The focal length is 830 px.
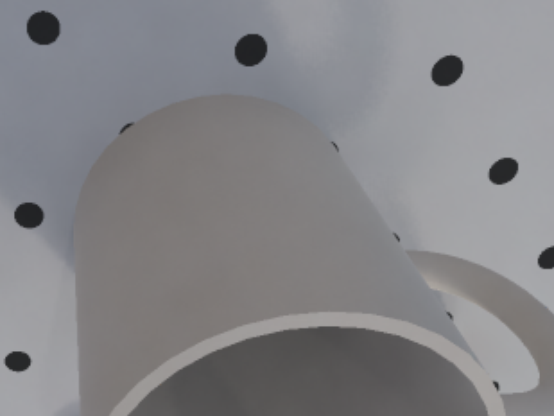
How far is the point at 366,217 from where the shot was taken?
18.5 cm

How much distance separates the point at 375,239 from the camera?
0.576 feet

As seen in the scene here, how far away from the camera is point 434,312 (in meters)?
0.159

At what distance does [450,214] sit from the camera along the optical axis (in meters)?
0.262

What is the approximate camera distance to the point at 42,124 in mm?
218

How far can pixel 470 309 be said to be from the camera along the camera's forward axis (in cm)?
28.2

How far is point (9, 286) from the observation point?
0.785ft
